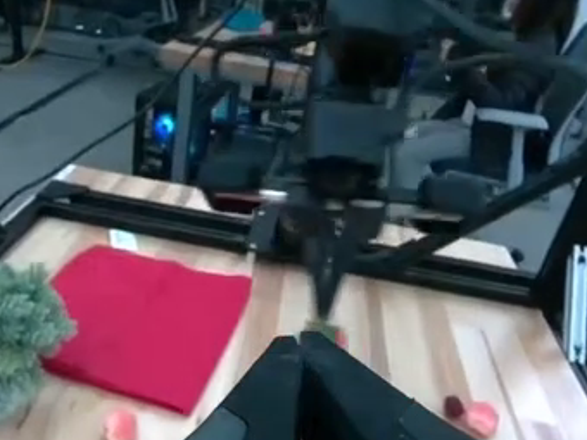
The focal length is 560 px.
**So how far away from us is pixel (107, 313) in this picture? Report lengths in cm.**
61.2cm

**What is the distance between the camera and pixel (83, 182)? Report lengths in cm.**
90.4cm

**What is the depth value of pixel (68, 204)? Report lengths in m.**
0.805m

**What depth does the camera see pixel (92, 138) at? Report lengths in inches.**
130.4in

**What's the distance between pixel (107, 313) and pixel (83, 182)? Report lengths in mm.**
364mm

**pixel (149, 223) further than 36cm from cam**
yes

